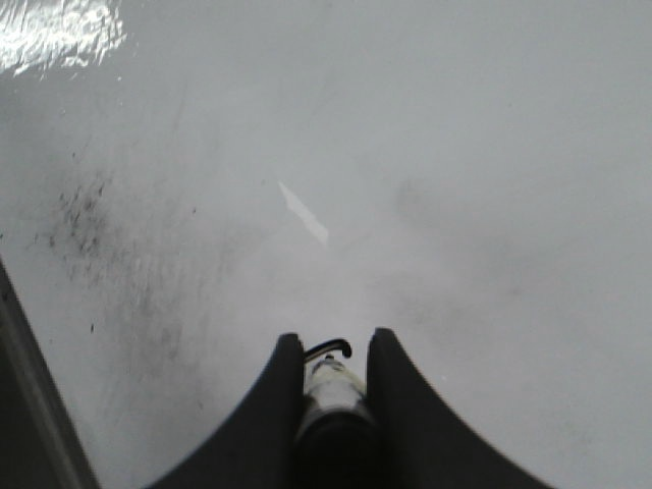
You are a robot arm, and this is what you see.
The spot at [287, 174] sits 0.242 meters from the camera.
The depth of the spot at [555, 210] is 0.189 meters.
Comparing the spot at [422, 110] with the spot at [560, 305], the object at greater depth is the spot at [422, 110].
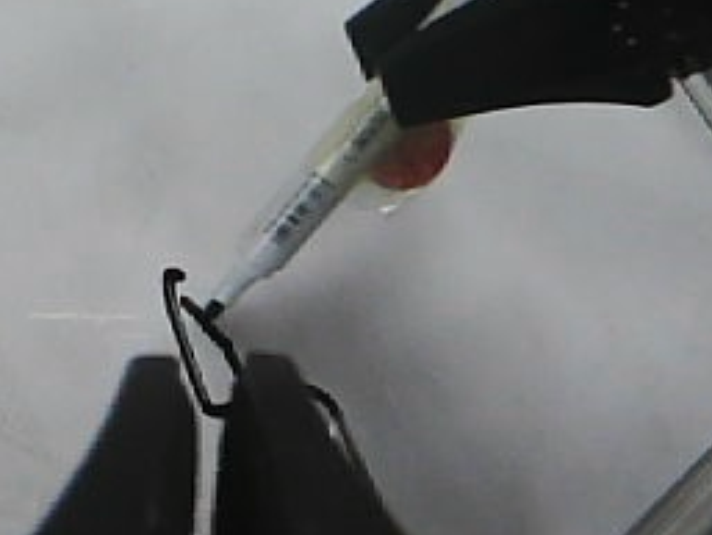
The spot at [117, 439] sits 0.097 meters from the camera.
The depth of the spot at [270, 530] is 0.087 meters.
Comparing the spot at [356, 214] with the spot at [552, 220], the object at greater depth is the spot at [552, 220].
